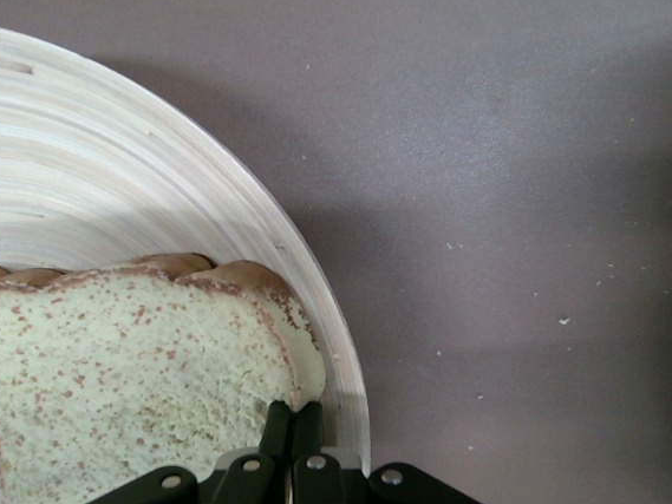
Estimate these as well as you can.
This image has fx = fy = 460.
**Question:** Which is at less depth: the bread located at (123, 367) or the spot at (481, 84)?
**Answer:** The bread located at (123, 367).

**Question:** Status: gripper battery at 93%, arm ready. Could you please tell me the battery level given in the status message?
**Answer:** The gripper battery is at 93%.

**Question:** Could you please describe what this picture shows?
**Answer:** A black gripper is at the edge of a slice of speckled bread with a brown crust, which lies on a round, whitish plate on a greyish surface scattered with a few crumbs.

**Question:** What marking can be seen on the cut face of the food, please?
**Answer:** Small reddish-brown speckles

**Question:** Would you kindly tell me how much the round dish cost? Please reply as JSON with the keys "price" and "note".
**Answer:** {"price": null, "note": "The price can't be told from the photo."}

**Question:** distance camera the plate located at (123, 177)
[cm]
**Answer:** Approximately 16.5 centimeters.

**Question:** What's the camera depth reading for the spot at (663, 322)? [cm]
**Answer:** Approximately 19.5 centimeters.

